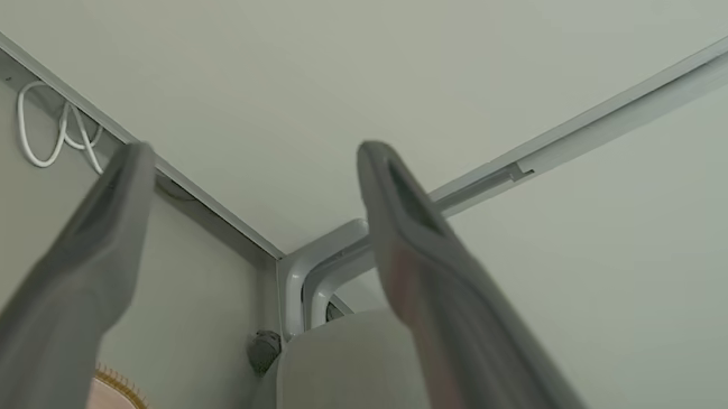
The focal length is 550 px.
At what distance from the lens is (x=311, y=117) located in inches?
30.87

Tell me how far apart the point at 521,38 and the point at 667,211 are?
1.467 feet

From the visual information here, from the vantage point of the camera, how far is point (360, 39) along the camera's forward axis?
2.302 feet

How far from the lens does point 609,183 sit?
94.0 cm

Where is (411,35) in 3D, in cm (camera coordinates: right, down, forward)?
(6.3, -22.0, 70.8)

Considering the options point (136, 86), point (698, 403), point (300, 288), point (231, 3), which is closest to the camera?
point (231, 3)

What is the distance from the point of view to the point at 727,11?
74.6 cm

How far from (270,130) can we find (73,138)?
0.297 metres

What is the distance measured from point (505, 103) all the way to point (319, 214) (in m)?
0.342

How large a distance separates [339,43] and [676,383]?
1156mm

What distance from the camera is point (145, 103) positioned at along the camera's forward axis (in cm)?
72.8

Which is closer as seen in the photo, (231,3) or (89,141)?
(231,3)

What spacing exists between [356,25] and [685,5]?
16.61 inches

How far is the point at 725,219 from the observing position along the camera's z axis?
3.323 ft

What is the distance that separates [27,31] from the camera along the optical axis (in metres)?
0.623

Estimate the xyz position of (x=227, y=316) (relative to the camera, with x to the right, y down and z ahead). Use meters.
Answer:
(-0.222, 0.182, 0.906)

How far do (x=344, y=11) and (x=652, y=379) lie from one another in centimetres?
113.5

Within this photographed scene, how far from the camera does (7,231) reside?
0.608 m

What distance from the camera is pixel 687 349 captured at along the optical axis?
129.1cm

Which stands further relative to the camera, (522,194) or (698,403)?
(698,403)

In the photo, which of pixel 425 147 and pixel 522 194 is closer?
pixel 425 147

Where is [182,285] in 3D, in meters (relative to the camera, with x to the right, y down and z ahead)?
(-0.279, 0.126, 0.842)

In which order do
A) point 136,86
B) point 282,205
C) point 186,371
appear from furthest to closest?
point 282,205, point 186,371, point 136,86
